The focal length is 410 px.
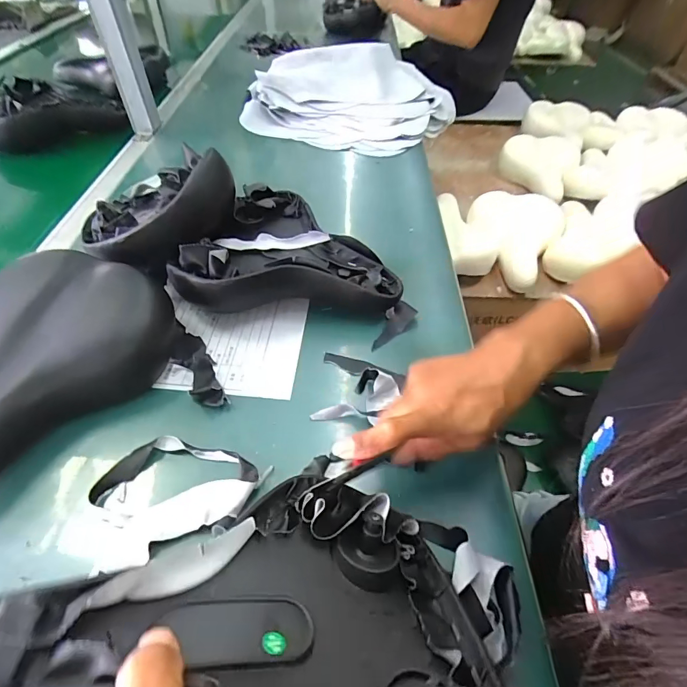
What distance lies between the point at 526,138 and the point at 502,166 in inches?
4.12

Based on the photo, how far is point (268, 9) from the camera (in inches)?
68.92

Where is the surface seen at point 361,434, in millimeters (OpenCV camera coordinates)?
(11, 59, 267)

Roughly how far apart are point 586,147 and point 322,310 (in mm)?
1137

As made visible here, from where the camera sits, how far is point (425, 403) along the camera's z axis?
27.6 centimetres

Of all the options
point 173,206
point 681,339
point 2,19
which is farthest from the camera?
point 2,19

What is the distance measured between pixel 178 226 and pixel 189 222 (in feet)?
0.042

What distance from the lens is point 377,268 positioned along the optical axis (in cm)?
44.6

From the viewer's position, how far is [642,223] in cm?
28.4

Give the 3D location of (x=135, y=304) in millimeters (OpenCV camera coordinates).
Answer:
(-199, -37, 384)

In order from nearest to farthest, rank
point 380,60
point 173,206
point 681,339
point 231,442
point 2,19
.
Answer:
point 681,339 < point 231,442 < point 173,206 < point 380,60 < point 2,19

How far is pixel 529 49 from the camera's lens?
2.064 metres

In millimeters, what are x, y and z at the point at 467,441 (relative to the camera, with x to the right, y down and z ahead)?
(84, 66, 278)

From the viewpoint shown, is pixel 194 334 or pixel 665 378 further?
pixel 194 334

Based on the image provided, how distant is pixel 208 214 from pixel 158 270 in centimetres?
9.2

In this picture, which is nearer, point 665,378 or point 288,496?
point 665,378

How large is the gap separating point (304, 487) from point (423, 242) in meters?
0.418

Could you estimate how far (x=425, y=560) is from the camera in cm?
26.8

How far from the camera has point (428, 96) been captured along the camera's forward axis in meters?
0.832

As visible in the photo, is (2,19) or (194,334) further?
(2,19)

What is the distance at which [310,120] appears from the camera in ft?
2.550

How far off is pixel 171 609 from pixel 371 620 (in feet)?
0.337

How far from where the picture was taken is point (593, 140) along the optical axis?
1174 mm
